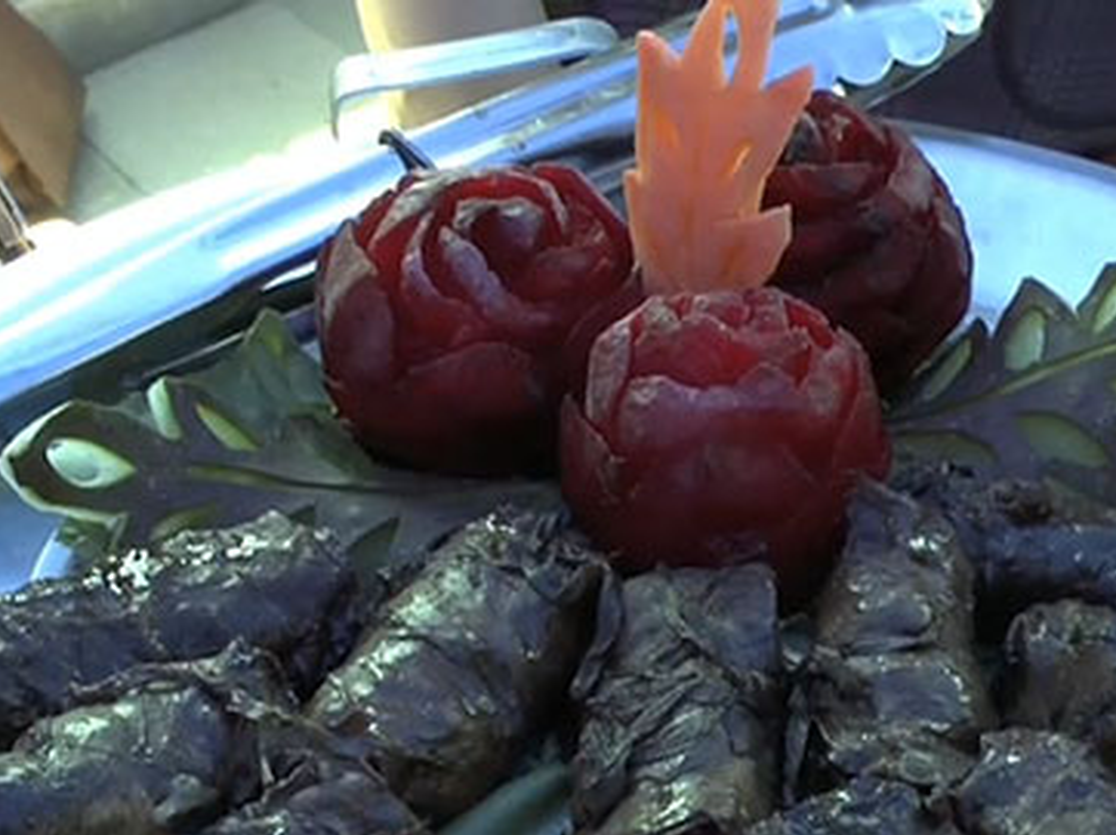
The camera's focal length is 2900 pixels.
Tell me how far into the scene the tomato rose garnish at (470, 315) sits, measured from the camera.
[A] 1542 mm [B] 528 mm [C] 754 mm [D] 1079 mm
Answer:
[B] 528 mm
Please tell me the depth of point (411, 466) as seen from the camera.
[A] 829 mm [B] 368 mm [C] 553 mm [D] 245 mm
Answer:
[C] 553 mm
Give the depth of point (821, 522) relative to the camera.
[A] 519 mm [B] 325 mm
Answer:
[A] 519 mm
Tell me how far into the scene point (1055, 355) sits, measured from the camera.
[A] 265 mm [B] 554 mm
Answer:
[B] 554 mm
Depth to point (556, 365), please.
[A] 538 mm [B] 360 mm
Answer:
[A] 538 mm
I need the actual distance from point (411, 466) to point (1055, 355), not the on-screen one.
[A] 255 mm [B] 520 mm [C] 125 mm [D] 1062 mm
Answer:
[C] 125 mm
how far away is point (556, 365) from the tomato rose garnish at (470, 315)
(in millimeters)
Answer:
20 mm
